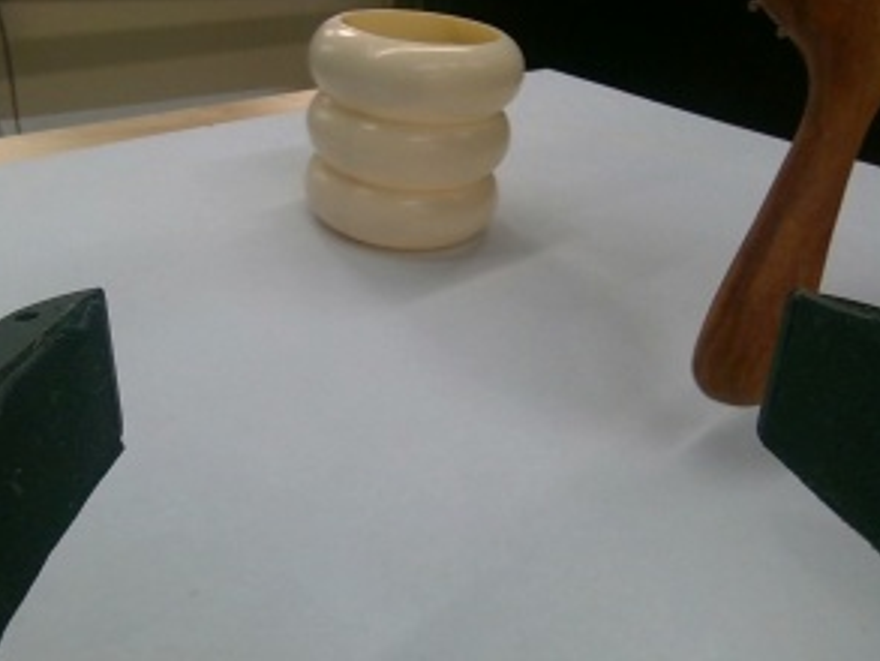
the cream holder width (real) ... 9.8 centimetres
